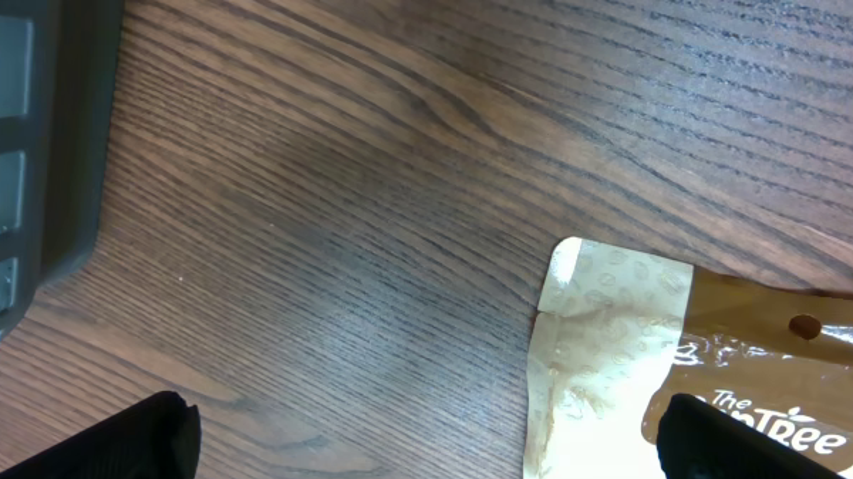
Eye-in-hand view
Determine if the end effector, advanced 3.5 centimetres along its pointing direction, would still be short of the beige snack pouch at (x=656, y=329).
Yep
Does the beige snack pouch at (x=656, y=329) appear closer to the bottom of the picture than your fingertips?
Nope
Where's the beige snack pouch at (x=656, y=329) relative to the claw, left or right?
right
